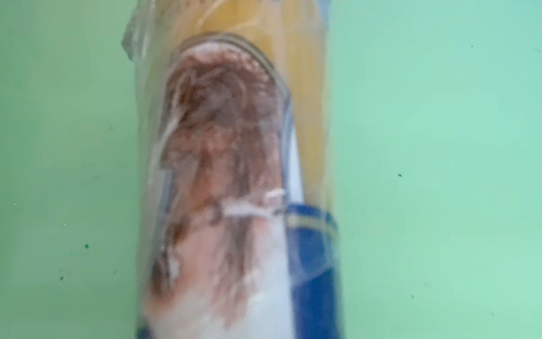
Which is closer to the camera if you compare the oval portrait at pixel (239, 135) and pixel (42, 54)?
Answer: The oval portrait at pixel (239, 135)
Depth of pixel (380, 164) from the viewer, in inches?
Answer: 6.8 inches
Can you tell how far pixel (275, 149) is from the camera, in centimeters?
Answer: 6.8 centimeters
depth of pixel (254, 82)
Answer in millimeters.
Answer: 71 millimeters
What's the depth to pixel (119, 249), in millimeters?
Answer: 142 millimeters
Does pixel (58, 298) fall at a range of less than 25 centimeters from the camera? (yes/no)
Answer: Yes
